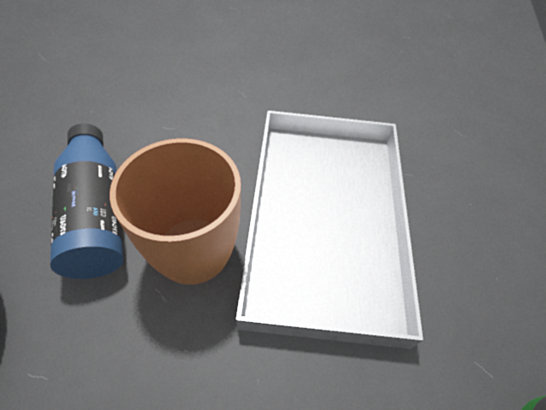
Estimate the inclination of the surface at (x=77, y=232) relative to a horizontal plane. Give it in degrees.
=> 2 degrees
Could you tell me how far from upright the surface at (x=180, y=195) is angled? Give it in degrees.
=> 8 degrees
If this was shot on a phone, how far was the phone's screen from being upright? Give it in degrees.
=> 55 degrees
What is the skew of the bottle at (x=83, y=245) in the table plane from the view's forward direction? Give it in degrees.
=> 20 degrees
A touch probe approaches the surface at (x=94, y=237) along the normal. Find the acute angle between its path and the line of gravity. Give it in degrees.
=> 28 degrees
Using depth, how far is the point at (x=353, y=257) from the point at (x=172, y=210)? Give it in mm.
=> 157 mm
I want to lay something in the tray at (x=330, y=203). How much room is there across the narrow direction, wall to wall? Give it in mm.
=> 126 mm
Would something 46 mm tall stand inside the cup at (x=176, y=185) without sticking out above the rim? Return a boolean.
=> true
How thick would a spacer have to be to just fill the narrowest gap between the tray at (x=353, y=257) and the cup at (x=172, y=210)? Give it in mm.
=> 10 mm
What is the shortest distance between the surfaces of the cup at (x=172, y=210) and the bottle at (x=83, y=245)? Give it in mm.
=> 15 mm
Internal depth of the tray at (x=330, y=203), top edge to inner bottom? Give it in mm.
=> 22 mm
